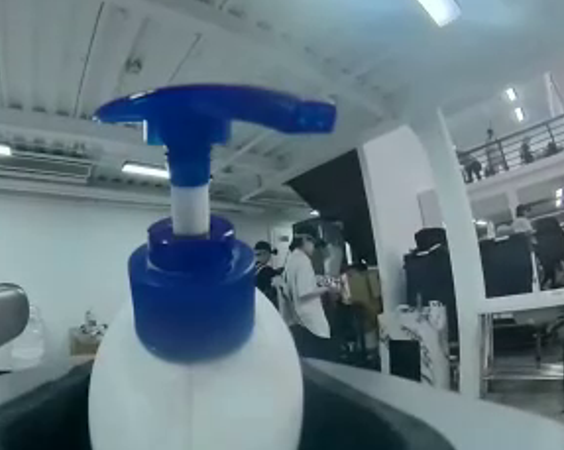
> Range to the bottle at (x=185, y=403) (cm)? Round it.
5 cm
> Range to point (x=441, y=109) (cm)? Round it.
275 cm
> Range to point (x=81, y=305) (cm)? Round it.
323 cm
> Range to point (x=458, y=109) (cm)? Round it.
436 cm
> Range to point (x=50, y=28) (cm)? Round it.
134 cm
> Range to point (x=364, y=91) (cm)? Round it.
268 cm
